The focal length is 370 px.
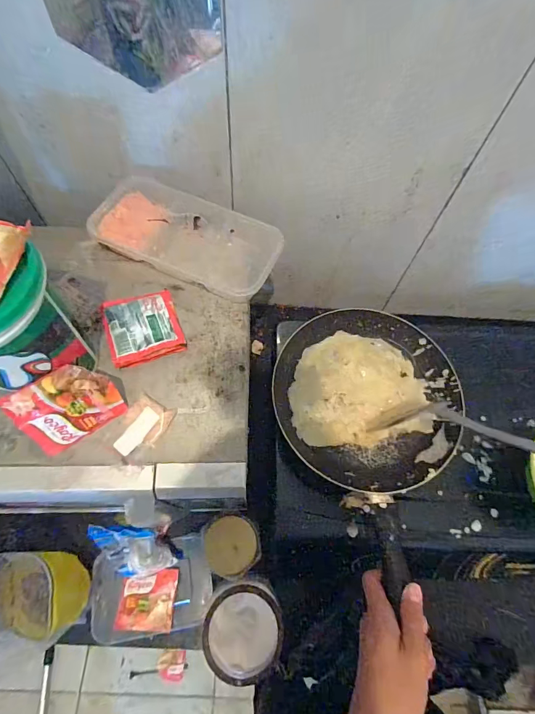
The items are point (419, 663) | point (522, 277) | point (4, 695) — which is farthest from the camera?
point (4, 695)

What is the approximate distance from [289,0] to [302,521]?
22.74 inches

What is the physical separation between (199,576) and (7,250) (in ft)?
1.662

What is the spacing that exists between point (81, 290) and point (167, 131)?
0.221 metres

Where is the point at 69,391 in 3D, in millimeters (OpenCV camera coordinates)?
(-179, 32, 338)

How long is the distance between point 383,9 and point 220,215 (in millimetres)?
248

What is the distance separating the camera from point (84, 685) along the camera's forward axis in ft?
3.688

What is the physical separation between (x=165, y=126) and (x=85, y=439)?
374mm

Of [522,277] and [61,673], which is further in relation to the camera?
[61,673]

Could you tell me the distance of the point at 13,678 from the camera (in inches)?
44.26

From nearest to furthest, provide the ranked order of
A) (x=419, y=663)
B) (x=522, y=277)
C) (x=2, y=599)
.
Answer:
(x=419, y=663) < (x=2, y=599) < (x=522, y=277)

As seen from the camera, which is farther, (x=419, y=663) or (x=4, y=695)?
(x=4, y=695)

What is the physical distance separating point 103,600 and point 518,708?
1.402 metres

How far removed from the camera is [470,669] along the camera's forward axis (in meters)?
0.537

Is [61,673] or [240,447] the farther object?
[61,673]

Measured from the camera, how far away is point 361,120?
433 mm

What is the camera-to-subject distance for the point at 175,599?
54.5cm

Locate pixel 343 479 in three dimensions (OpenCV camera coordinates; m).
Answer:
(0.099, 0.160, 0.488)

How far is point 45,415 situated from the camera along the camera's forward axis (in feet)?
1.106

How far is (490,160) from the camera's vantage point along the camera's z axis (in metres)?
0.463

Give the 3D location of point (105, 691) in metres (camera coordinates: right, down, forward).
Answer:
(-0.486, 1.004, 1.123)

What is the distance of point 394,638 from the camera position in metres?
0.357

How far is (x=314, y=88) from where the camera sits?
0.405m
